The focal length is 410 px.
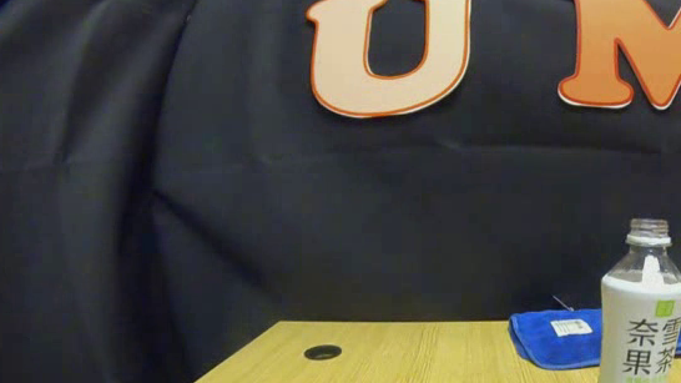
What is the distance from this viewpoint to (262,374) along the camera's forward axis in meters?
0.501

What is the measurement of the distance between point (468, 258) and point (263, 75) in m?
0.588

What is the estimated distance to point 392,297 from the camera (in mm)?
695

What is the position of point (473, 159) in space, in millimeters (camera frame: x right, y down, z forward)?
(220, -67, 654)

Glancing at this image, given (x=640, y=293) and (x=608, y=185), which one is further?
(x=608, y=185)

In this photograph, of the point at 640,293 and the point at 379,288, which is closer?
the point at 640,293

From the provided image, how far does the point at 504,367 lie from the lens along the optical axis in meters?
0.446

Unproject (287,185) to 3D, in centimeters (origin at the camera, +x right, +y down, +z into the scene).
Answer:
(-10.2, -1.7, 76.4)

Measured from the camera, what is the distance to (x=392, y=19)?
71.0cm

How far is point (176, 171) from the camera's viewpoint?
84.2 centimetres

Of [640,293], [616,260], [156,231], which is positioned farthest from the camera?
[156,231]

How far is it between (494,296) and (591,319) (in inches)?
7.12

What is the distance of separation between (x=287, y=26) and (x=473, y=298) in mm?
740

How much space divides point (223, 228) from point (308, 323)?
0.911 feet

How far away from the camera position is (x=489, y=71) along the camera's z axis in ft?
2.128

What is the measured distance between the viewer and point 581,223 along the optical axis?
1.947 feet

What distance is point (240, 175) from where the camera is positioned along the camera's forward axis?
0.798 meters

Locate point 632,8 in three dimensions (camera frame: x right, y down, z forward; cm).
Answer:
(51.1, -48.1, 58.1)

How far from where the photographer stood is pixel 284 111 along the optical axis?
77.9cm

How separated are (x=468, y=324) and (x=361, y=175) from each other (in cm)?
36.1

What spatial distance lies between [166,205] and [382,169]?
48.9cm

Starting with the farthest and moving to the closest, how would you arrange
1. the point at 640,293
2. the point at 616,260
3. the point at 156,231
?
the point at 156,231 > the point at 616,260 > the point at 640,293
